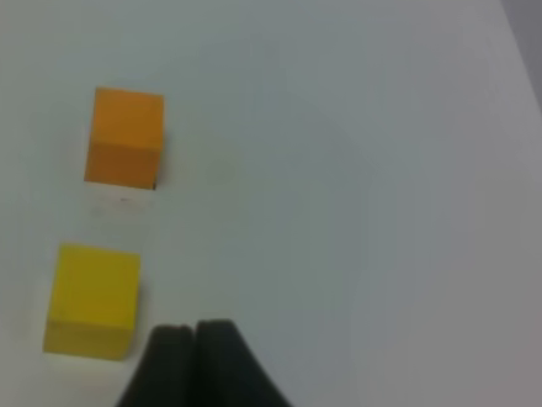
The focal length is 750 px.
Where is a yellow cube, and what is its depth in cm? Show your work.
Position in the image: (93, 300)
Opposite edges: (86, 356), (101, 248)
Apparent size = √((101 - 86)² + (356 - 248)²) = 109 px
Real size ≈ 5.5 cm
Depth = focal length × real size / apparent size = 750 × 5.5 / 109 = 37.8 cm
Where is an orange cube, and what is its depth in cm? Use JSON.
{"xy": [127, 137], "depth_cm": 41.7}
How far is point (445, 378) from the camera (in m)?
0.411
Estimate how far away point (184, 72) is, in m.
0.518
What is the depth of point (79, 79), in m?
0.494
